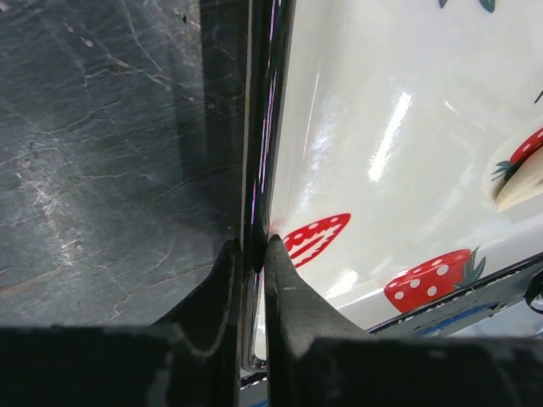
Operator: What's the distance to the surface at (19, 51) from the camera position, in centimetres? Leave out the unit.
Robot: 7.7
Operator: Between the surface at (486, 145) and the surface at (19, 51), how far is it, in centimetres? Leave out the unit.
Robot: 16.6
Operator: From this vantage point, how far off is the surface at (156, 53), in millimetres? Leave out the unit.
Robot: 89
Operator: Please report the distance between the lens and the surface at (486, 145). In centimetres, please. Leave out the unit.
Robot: 17.5
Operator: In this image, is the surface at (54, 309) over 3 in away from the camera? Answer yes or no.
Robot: yes
